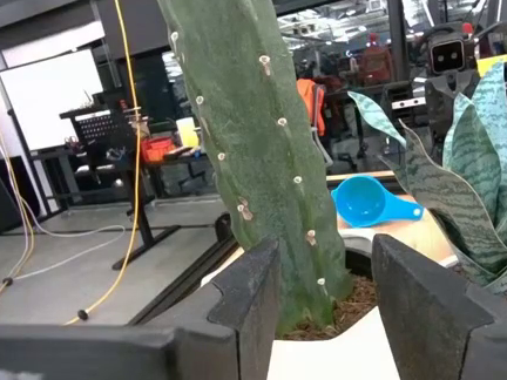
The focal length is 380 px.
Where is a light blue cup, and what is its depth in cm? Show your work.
Pixel: (369, 207)
Endpoints: (374, 178), (380, 222)
Size in the image = √((380 − 374)² + (222 − 178)²) = 44 px
True size ≈ 7.4 cm
Depth = focal length × true size / size in the image = 380 × 7.4 / 44 = 63.9 cm
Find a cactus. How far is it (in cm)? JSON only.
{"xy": [228, 43], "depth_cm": 18.0}
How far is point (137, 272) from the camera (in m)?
2.474
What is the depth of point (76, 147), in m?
2.491
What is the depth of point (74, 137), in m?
2.593
